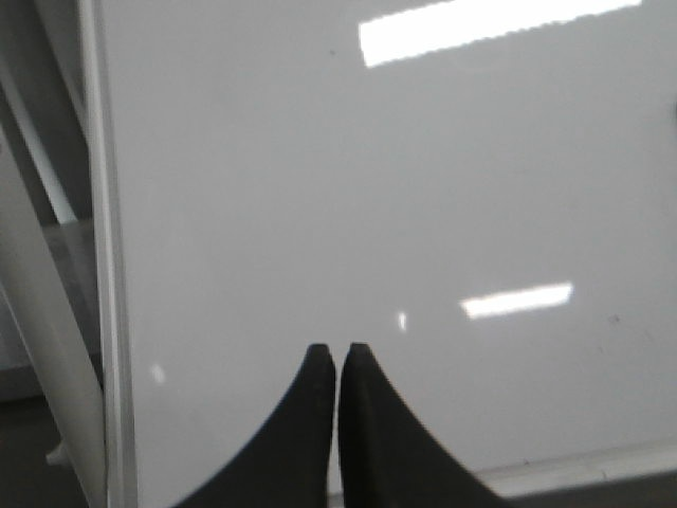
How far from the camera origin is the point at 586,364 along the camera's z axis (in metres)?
0.336

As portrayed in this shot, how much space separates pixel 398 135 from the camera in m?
0.372

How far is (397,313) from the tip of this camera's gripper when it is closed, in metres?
0.237

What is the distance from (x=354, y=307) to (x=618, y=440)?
0.598ft

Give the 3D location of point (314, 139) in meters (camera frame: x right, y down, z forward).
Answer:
(-0.018, -0.067, 0.375)

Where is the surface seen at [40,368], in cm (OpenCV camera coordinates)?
(-17.2, 7.8, 30.4)

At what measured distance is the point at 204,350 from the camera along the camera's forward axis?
0.352 meters

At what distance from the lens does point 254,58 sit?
15.29 inches

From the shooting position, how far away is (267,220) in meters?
0.366

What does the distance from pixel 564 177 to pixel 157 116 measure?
29.3 cm

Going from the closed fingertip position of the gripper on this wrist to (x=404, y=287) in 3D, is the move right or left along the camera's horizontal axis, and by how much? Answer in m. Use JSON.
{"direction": "right", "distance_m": 0.045}

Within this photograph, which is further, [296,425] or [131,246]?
[131,246]

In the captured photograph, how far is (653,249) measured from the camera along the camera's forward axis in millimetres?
347

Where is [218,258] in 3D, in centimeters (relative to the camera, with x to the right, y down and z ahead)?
(-8.4, 1.8, 36.3)

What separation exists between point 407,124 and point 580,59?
130mm

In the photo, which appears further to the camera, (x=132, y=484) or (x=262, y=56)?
(x=262, y=56)

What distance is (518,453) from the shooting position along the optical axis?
329 mm

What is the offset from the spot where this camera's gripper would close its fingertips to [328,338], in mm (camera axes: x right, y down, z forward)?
(-7, 38, 233)

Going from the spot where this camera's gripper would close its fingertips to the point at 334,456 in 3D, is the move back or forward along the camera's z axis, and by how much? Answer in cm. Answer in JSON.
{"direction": "back", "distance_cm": 1.9}

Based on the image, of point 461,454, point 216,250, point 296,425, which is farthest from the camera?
point 216,250

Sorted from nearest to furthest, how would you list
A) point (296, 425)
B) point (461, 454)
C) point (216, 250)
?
1. point (296, 425)
2. point (461, 454)
3. point (216, 250)

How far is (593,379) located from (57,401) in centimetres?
32.9

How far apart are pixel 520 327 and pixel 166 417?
240 millimetres

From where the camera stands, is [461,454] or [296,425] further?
[461,454]

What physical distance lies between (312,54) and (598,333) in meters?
0.275

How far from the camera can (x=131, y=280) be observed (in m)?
0.364

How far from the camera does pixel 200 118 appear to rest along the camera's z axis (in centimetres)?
38.3
